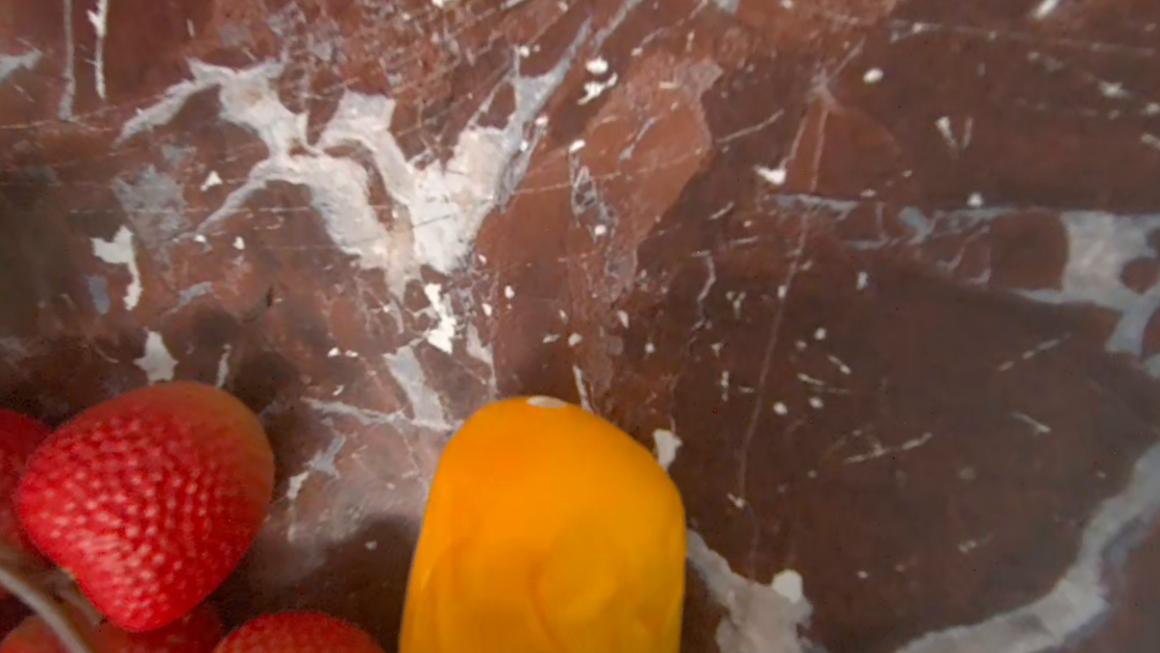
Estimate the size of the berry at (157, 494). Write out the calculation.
Real span ≈ 3.6 cm
Opposite edges: (75, 417), (235, 568)
Span in the image = √((235 - 75)² + (568 - 417)²) = 220 px
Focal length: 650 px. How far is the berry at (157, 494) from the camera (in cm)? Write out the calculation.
Depth = focal length · real span / span in the image = 650 · 3.6 / 220 = 10.6 cm
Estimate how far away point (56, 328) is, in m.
0.15
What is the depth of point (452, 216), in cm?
12.5
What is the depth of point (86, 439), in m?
0.11
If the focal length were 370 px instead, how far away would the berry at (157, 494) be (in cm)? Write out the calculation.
Depth = focal length · real span / span in the image = 370 · 3.6 / 220 = 6.1 cm
